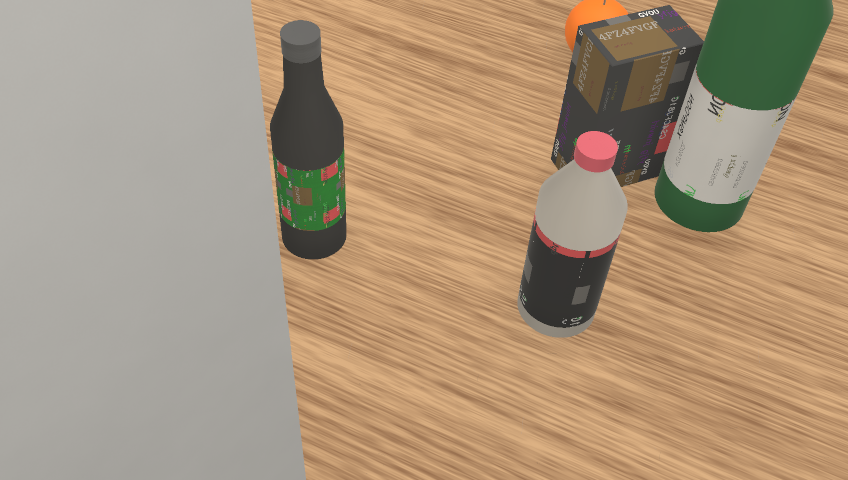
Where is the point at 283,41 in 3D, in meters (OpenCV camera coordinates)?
(-0.104, -0.147, 0.688)

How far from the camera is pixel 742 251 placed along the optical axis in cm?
87.9

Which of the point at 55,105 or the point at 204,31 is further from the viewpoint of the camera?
the point at 204,31

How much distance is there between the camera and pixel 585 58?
825 mm

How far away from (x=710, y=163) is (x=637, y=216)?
98mm

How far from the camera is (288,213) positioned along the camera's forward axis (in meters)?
0.811

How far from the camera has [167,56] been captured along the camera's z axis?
32.8cm

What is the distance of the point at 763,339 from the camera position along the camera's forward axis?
0.814 m

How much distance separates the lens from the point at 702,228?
2.918 feet

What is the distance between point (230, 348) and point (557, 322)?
1.257 ft

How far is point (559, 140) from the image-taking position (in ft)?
3.009

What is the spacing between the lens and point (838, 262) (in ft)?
2.872

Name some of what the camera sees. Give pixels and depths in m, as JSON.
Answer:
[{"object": "box", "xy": [628, 88], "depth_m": 0.817}]

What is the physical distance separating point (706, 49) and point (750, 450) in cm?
33.0

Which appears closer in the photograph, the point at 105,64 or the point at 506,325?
the point at 105,64

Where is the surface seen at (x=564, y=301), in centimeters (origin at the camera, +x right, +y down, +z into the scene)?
(11.6, 5.1, 76.6)

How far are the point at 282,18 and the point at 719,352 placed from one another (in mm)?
614

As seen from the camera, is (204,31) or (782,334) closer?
(204,31)
